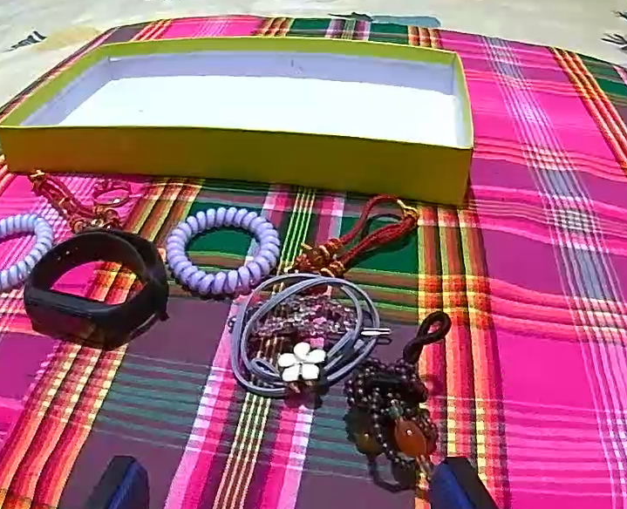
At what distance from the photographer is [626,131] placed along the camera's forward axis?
357 mm

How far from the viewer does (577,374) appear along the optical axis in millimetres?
191

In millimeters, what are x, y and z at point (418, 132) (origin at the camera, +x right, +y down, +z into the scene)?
(66, -78, 329)

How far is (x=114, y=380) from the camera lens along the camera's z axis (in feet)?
0.616

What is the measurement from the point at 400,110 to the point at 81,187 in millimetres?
209

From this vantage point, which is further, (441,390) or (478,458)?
(441,390)

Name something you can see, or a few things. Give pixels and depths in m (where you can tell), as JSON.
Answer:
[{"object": "empty yellow box", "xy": [238, 152], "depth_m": 0.272}, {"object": "plaid cloth", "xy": [596, 357], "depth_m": 0.197}, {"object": "dark bead string", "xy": [399, 418]}, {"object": "white flower", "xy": [301, 364], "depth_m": 0.178}]

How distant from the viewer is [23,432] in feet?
0.549

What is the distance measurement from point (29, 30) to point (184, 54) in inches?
26.75

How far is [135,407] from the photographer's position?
179 millimetres

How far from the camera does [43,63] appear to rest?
2.219 ft

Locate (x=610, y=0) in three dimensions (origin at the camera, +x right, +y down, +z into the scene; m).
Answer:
(0.780, -0.698, 1.147)

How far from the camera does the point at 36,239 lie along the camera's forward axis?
256 mm

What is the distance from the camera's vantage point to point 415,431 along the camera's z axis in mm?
151

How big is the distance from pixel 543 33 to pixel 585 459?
821 mm

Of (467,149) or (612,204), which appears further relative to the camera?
(612,204)

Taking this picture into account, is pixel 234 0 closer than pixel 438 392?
No

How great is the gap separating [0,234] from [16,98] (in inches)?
8.55
